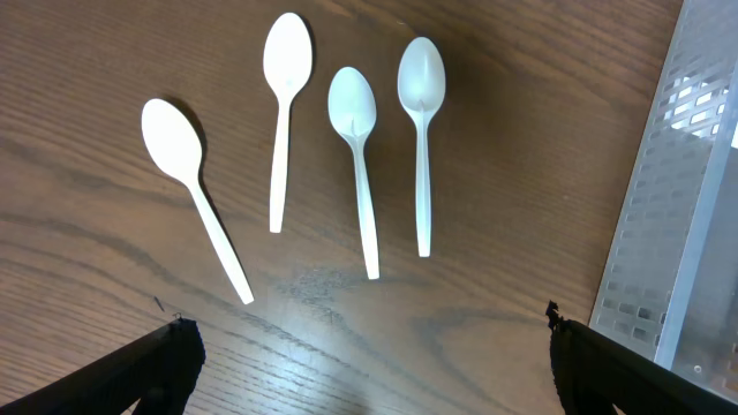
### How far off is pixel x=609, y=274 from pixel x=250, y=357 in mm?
281 mm.

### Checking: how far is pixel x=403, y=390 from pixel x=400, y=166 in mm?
172 mm.

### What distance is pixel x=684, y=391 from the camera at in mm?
59 mm.

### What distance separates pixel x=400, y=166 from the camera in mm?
294 mm.

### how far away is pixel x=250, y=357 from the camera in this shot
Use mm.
282 mm.

